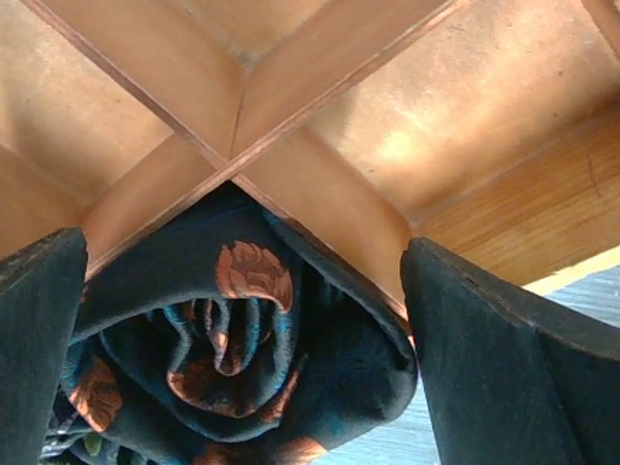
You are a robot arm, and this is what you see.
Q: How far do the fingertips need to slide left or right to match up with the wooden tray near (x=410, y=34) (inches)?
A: About 1.3 inches right.
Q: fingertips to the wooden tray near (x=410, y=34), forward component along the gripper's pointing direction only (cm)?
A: Close to 0.9 centimeters.
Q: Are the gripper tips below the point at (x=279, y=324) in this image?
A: No.
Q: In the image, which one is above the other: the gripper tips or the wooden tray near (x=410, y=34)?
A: The wooden tray near (x=410, y=34) appears above the gripper tips in the image.
